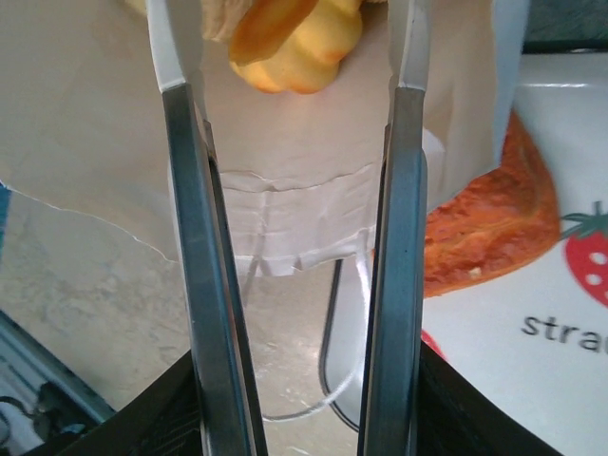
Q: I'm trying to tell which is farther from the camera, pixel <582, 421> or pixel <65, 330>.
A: pixel <65, 330>
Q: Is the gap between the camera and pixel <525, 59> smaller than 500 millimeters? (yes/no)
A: yes
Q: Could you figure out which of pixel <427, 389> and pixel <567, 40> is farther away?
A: pixel <567, 40>
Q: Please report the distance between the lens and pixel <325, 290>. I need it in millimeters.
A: 288 millimeters
